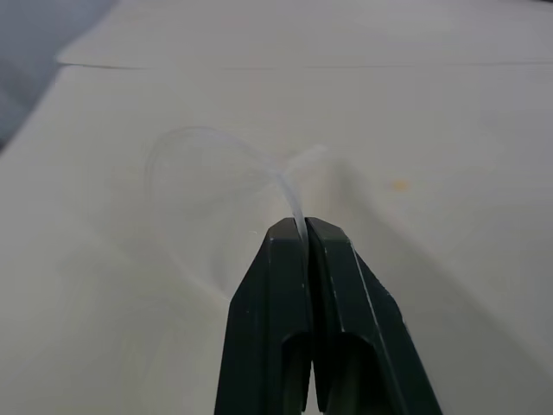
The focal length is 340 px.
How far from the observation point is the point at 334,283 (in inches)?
2.59

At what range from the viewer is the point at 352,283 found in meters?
0.066

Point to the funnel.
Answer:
(217,176)

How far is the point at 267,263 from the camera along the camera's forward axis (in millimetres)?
72

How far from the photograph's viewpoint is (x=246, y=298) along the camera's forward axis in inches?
2.59

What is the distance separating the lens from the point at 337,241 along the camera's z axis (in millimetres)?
75

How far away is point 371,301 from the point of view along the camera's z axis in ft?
0.209

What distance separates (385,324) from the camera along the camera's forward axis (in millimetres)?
60

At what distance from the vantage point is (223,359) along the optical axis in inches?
2.27
